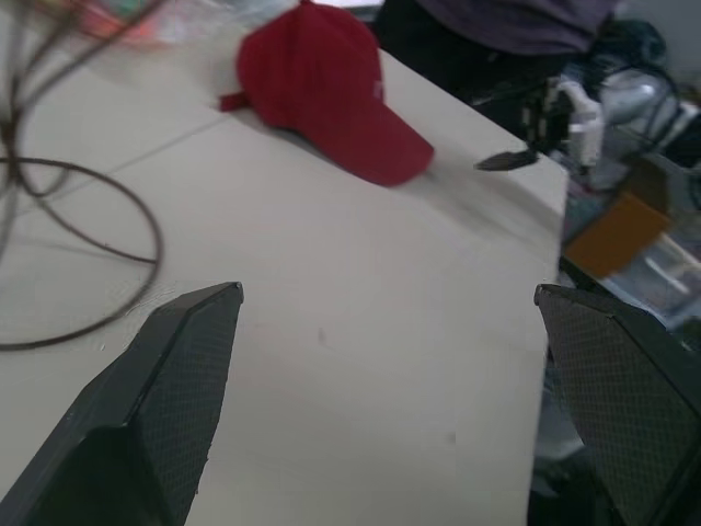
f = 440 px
Q: Is the width of the red brim above 71 millimetres? (Y/N)
A: Y
